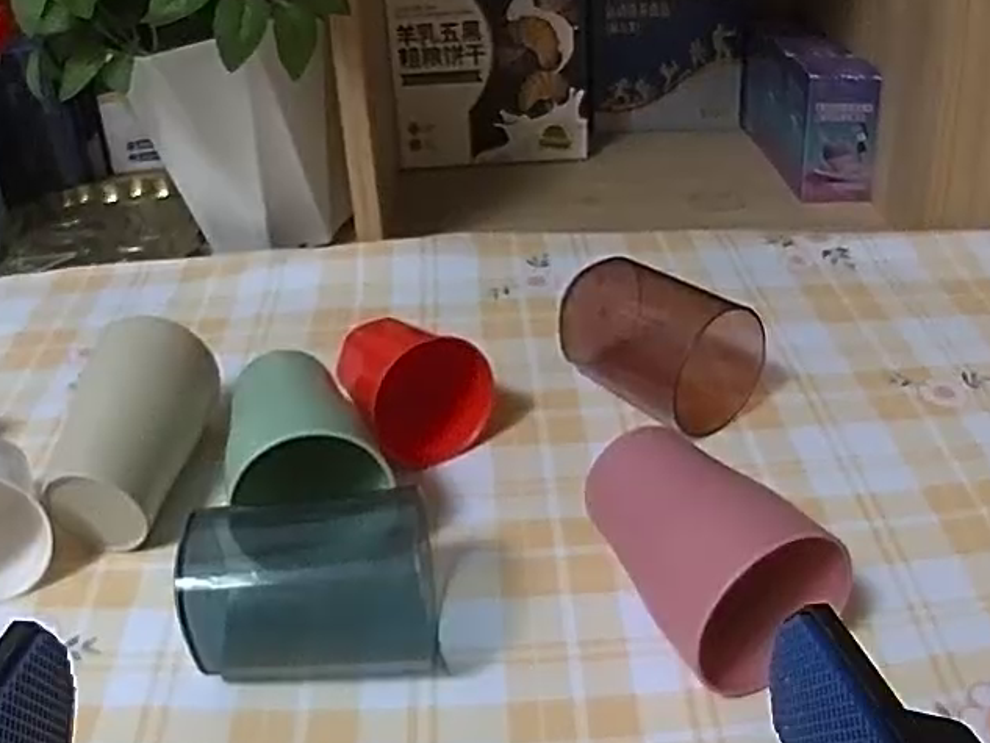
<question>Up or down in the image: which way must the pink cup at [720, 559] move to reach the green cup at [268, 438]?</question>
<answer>up</answer>
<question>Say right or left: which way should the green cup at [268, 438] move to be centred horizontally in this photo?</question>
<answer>right</answer>
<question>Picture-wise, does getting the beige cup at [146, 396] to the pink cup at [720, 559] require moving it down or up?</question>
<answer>down</answer>
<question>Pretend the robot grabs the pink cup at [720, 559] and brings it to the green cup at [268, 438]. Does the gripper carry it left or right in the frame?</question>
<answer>left</answer>
